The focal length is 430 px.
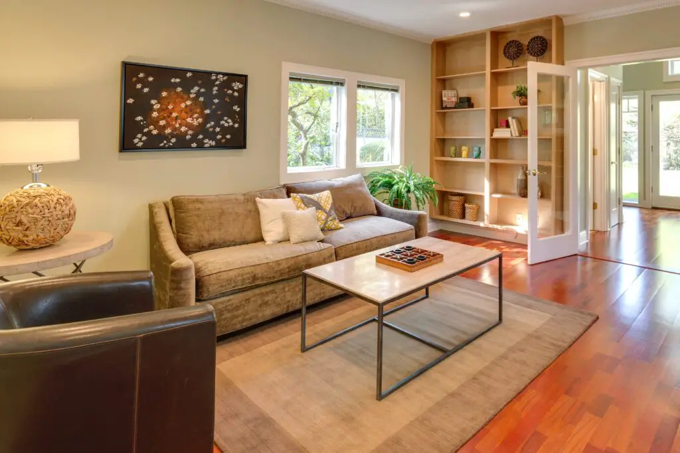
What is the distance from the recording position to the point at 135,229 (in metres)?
3.33

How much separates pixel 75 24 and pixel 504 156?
4704 millimetres

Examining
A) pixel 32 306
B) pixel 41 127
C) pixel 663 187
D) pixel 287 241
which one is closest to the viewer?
pixel 32 306

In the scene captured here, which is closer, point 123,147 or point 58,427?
point 58,427

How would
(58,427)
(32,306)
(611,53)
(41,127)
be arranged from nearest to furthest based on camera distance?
(58,427)
(32,306)
(41,127)
(611,53)

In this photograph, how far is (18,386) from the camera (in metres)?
1.15

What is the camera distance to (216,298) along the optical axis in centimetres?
273

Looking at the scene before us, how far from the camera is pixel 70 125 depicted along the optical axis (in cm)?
244

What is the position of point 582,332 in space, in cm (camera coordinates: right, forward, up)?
(162, 288, -71)

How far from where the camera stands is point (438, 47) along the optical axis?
576 centimetres

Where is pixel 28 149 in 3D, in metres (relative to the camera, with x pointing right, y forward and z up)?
(-1.63, 2.25, 0.40)

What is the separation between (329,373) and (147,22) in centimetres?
283

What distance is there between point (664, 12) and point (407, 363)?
4.25 meters

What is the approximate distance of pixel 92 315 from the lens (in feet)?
5.97

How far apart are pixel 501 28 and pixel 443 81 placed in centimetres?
100

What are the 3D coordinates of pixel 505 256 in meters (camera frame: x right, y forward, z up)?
(1.87, 4.86, -0.34)

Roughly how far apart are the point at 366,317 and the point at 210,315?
1.89 metres

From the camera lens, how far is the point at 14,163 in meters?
2.20

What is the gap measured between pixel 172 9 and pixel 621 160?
6169mm

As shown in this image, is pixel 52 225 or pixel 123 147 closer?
pixel 52 225

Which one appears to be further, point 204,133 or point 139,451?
point 204,133

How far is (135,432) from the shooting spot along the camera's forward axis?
4.26ft

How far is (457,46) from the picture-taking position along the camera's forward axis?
5.78m
